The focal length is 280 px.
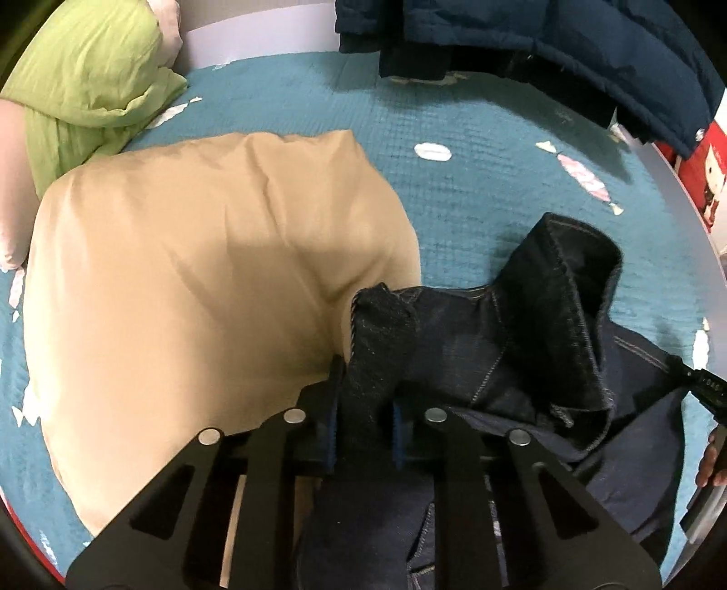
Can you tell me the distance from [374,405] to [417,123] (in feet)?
1.14

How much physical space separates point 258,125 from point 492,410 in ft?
1.35

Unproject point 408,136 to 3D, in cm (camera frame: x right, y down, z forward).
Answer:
(5.3, -18.8, 29.7)

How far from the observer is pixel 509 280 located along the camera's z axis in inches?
7.80

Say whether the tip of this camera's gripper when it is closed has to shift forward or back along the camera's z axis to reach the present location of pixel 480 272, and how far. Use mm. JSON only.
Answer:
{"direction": "forward", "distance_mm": 90}

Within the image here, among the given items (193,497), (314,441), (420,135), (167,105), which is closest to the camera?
(193,497)

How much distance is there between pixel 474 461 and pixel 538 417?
149 mm

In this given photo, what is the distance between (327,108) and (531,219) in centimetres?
30.0

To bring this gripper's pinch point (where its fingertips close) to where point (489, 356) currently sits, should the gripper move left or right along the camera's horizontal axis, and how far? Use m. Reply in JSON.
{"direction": "right", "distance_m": 0.091}

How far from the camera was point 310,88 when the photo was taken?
0.36 m

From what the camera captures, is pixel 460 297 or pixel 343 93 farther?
pixel 343 93

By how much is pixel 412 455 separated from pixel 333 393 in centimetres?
3.5

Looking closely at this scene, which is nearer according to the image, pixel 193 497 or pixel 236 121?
pixel 193 497

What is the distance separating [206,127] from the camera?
319 mm

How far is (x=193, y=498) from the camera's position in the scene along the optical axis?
4.0 cm

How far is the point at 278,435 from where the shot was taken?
6.6 centimetres

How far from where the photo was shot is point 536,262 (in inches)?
6.74

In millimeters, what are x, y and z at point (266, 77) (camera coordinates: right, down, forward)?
(-185, -406, 388)

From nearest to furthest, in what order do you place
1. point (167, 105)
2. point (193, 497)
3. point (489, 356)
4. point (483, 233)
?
1. point (193, 497)
2. point (489, 356)
3. point (483, 233)
4. point (167, 105)

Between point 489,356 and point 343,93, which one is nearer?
point 489,356

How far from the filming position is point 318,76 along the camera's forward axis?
38.0 cm

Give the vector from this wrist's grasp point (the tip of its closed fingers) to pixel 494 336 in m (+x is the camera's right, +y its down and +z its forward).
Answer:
(0.098, -0.002, 0.062)

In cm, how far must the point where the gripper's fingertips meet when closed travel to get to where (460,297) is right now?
11.1

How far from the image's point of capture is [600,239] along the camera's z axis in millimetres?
173

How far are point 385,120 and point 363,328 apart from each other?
321 mm

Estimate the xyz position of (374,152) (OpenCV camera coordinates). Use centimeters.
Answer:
(1.1, -15.5, 28.2)

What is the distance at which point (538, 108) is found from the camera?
0.38 meters
